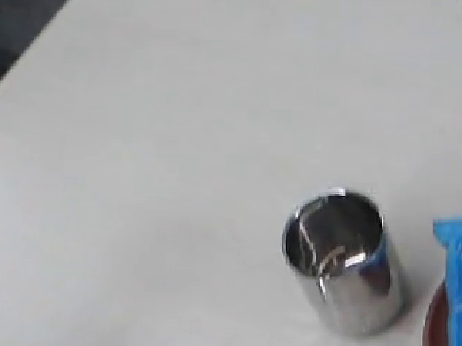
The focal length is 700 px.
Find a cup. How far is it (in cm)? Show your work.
Pixel: (338, 249)
Edge pixels: (315, 199), (380, 330)
Apparent span = √((380 − 315)² + (330 − 199)²) = 146 px
Real span ≈ 10.1 cm
Depth = focal length × real span / apparent span = 700 × 10.1 / 146 = 48.4 cm
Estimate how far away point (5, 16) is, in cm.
237.2
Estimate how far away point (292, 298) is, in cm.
52.4
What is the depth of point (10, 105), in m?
0.804
